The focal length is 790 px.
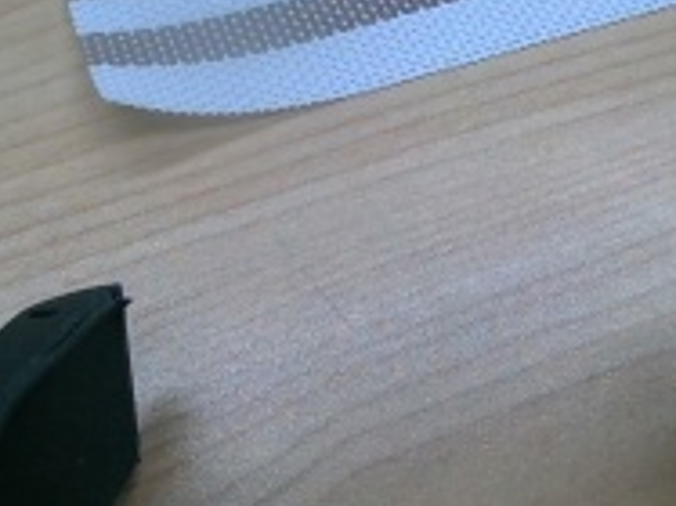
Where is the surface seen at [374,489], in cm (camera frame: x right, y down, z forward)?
(0.5, 3.0, 9.9)

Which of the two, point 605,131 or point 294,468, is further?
point 605,131

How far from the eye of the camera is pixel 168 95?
12.7 cm

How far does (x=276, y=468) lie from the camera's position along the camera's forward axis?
3.97 inches

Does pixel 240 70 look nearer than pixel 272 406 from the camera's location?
No

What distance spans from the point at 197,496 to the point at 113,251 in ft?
0.131

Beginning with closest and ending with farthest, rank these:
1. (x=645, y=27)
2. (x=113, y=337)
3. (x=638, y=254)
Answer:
(x=113, y=337), (x=638, y=254), (x=645, y=27)

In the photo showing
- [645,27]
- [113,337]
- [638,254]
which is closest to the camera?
[113,337]

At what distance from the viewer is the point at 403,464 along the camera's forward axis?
0.330 ft

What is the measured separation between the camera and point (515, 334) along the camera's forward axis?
110 mm

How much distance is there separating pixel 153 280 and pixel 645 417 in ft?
0.235

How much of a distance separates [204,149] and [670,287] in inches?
2.95

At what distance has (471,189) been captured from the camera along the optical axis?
0.123m

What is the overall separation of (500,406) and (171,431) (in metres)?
0.044

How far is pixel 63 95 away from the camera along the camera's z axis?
0.441 ft

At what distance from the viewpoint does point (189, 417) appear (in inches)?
4.12

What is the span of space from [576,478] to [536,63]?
7.2 centimetres

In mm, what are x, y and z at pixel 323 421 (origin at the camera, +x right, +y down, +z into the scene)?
(-2, 23, 104)

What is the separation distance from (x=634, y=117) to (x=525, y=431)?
0.193 feet

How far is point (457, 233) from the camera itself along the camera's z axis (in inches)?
4.68

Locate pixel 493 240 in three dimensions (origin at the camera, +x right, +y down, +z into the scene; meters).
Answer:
(0.023, -0.002, 0.118)

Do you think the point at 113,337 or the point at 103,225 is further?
the point at 103,225

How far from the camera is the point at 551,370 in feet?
0.352
